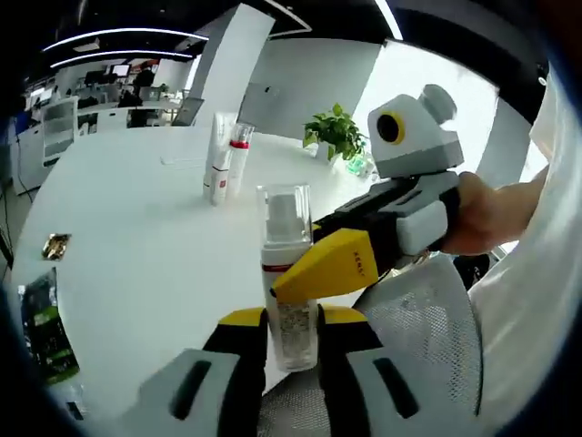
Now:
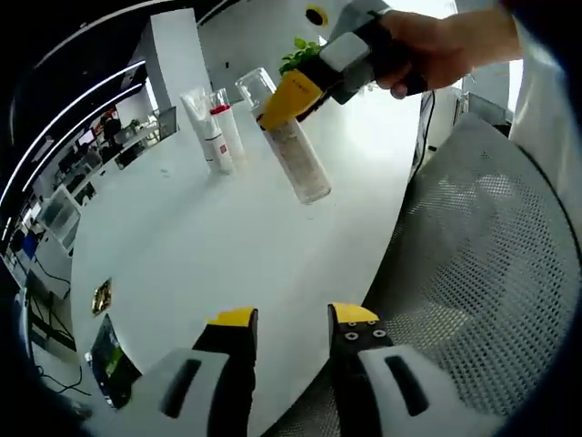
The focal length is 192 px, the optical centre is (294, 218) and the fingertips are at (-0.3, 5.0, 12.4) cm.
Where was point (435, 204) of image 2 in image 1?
[382, 312]
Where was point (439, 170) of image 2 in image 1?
[399, 287]
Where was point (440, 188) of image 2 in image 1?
[392, 303]
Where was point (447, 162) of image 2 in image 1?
[410, 283]
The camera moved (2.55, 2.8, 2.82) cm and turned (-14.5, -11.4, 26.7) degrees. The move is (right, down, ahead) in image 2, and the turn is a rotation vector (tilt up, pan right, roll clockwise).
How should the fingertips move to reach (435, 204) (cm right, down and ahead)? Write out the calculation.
Same point in image 1: (382, 312)
Lens distortion: too large to triangulate
Depth by eye ≈ 18.8 cm
Right of the camera ≈ 17.2 cm
Down from the camera ≈ -1.7 cm
From the fingertips = (right, down, depth) - fingertips = (17.2, -1.7, 18.8) - (-0.3, 5.0, 12.4) = (17.5, -6.7, 6.4) cm
Between the fingers? no
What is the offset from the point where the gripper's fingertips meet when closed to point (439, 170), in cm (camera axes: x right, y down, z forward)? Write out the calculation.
Same point in image 1: (399, 287)
Lens distortion: too large to triangulate
Depth by eye ≈ 20.5 cm
Right of the camera ≈ 20.3 cm
Down from the camera ≈ -6.7 cm
From the fingertips = (right, down, depth) - fingertips = (20.3, -6.7, 20.5) - (-0.3, 5.0, 12.4) = (20.6, -11.7, 8.1) cm
Between the fingers? no
